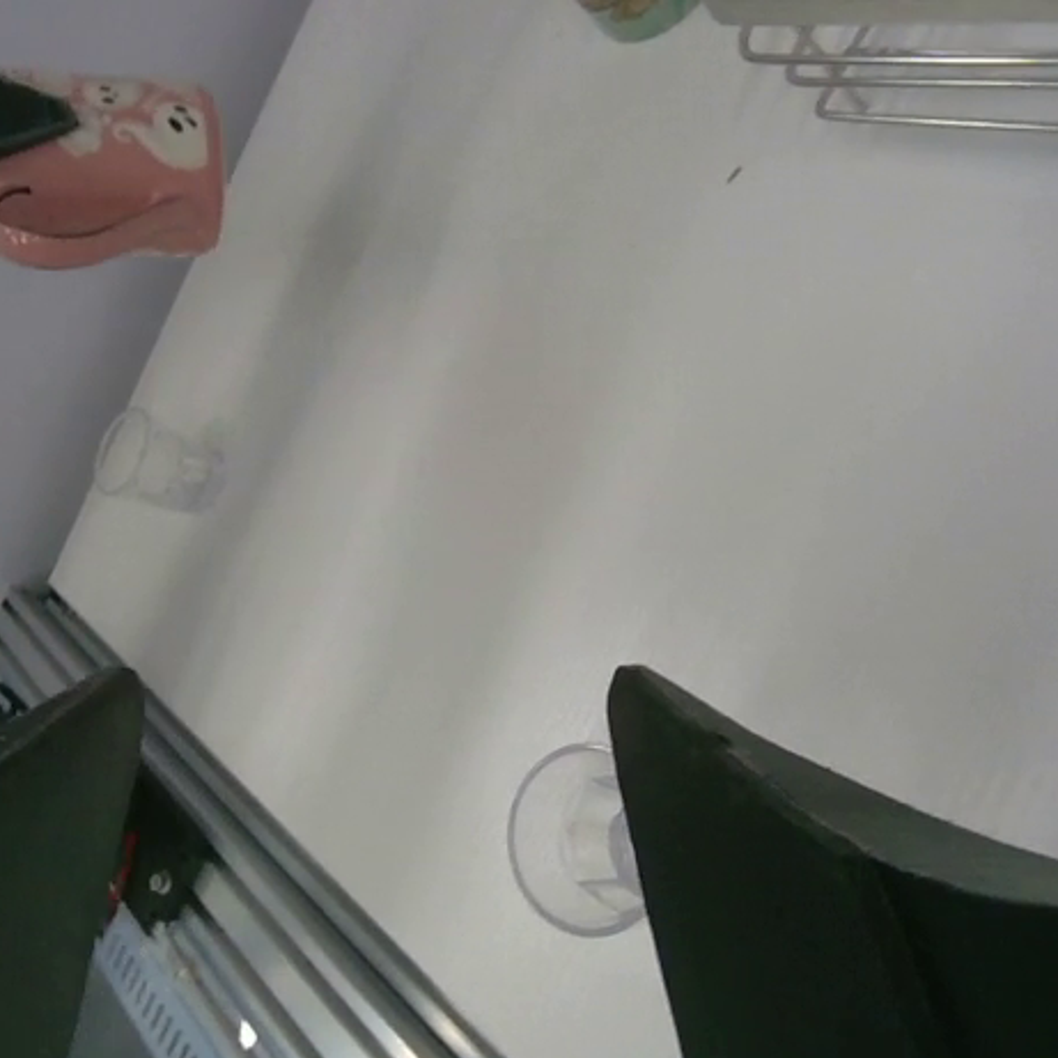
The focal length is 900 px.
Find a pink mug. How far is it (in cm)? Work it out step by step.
Pixel: (129, 182)
Endpoints: (94, 261), (106, 78)
Apparent size = √((106 - 94)² + (261 - 78)²) = 183 px
Actual size ≈ 8.8 cm
Depth = focal length × actual size / apparent size = 900 × 8.8 / 183 = 43.3 cm
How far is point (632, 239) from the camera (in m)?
0.453
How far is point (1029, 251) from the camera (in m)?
0.327
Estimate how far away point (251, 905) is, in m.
0.503
